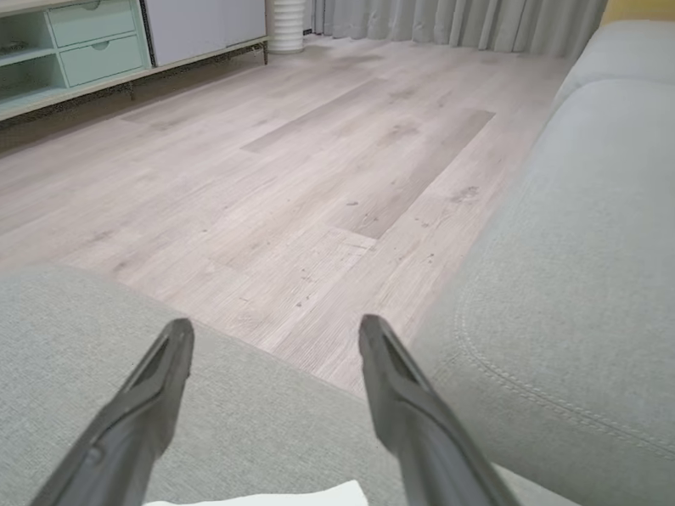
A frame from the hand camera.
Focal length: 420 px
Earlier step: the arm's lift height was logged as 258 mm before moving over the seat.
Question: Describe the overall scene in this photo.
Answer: The view looks across a room from above grey upholstered seating, with a light plank floor beyond it. A low unit with pale green drawers stands at the upper left, and grey curtains hang at the back. Two gripper fingers reach in from the bottom, near a white item at the lower edge.

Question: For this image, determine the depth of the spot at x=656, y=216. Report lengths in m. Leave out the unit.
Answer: 0.554

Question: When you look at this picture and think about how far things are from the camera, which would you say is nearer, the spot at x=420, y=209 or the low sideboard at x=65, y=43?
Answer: spot at x=420, y=209

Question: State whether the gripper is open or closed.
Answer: It is open.

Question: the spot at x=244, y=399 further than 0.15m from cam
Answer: Yes.

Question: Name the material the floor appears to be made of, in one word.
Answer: Wood

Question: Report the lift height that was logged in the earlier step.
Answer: The logged lift height was 258 mm.

